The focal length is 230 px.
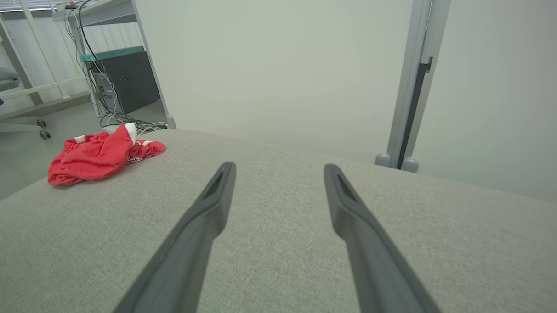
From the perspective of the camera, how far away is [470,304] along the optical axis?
17.3 centimetres

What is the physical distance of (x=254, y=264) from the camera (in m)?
0.223

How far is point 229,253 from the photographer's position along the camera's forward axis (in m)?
0.237

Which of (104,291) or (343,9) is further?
(343,9)

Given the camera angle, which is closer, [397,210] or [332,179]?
[332,179]

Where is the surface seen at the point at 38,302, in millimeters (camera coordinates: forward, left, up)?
(209, 237, -145)

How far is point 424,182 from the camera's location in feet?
1.117

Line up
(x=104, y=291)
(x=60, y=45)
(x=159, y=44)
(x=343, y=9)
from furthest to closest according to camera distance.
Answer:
(x=60, y=45) > (x=159, y=44) > (x=343, y=9) > (x=104, y=291)

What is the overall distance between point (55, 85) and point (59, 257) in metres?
3.138

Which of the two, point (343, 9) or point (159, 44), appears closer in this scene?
point (343, 9)

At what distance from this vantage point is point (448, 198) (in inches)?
11.71

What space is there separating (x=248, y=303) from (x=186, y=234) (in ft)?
0.528

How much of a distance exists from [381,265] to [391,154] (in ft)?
2.107

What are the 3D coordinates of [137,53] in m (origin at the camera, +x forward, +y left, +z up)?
(2.044, 1.289, 0.942)

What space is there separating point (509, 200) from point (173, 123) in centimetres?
119.4

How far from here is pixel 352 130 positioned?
0.657 meters

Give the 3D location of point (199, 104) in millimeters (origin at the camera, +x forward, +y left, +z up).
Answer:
(950, 331, 219)

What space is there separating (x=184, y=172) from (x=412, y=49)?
0.550 m

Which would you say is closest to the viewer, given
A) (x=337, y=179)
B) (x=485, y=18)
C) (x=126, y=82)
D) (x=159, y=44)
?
(x=337, y=179)

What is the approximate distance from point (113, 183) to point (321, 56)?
1.822 ft

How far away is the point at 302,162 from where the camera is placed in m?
0.401

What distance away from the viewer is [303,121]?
0.727 meters

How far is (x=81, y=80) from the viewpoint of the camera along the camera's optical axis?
8.384 feet
